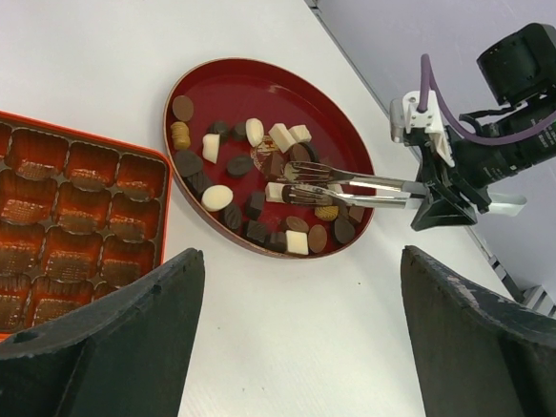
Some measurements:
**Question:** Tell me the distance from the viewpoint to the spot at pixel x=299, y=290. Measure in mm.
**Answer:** 479

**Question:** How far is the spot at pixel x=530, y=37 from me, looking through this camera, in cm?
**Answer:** 35.5

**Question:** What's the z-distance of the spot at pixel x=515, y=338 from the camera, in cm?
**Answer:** 6.7

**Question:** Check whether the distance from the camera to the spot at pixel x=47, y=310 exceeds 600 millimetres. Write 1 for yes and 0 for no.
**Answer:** 0

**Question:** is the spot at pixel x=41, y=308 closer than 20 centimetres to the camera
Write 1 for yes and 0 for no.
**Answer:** 0

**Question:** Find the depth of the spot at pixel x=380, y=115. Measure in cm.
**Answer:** 72.1

